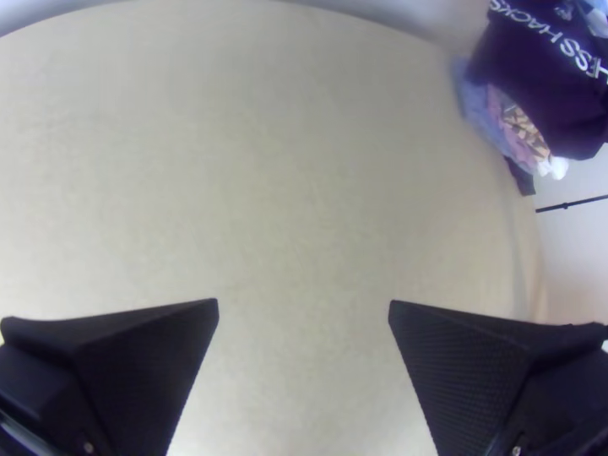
The camera depth at pixel x=512, y=279 is 46.1 cm.
The distance separating pixel x=512, y=279 and pixel x=92, y=225 is roughly 64.2 cm.
Pixel x=542, y=298 and pixel x=260, y=46 are 85.2 cm apart.
Pixel x=542, y=298 is at a depth of 57.7 cm.
Pixel x=428, y=93 sits 39.7 cm from the camera.
